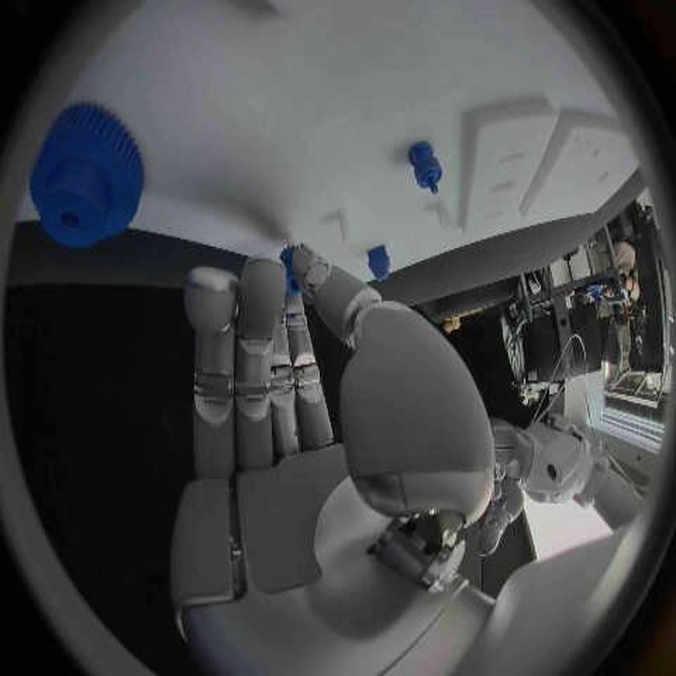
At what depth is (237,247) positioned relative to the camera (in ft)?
0.409

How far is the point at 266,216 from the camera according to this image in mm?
103

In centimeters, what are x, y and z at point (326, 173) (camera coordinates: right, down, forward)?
(-0.3, -6.7, 8.3)

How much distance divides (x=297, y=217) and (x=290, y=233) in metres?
0.016

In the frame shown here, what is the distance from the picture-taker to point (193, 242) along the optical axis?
106 millimetres

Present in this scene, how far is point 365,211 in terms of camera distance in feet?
0.385

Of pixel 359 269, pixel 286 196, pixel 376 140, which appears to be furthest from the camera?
pixel 359 269

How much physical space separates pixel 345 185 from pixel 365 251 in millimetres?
84

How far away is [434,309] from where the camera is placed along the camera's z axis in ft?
3.481

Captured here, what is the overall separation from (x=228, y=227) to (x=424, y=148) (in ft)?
0.384

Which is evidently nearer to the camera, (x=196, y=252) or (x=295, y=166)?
(x=295, y=166)

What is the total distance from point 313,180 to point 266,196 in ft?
0.086

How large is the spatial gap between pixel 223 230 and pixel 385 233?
0.124 metres

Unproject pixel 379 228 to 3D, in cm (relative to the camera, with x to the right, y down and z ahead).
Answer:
(3.8, -7.1, 14.0)

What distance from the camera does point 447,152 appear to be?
7.1cm

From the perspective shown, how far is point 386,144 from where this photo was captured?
69mm

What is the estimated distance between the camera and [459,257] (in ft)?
0.743

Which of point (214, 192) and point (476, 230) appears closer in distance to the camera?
point (214, 192)

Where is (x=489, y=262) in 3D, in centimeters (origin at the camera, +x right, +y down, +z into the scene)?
(27.9, -10.8, 25.9)

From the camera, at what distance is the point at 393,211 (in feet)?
0.395

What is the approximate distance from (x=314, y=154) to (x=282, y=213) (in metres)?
0.041

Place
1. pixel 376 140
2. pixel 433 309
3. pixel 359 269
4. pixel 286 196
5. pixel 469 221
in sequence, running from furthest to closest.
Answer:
1. pixel 433 309
2. pixel 359 269
3. pixel 469 221
4. pixel 286 196
5. pixel 376 140

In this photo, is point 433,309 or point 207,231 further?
point 433,309
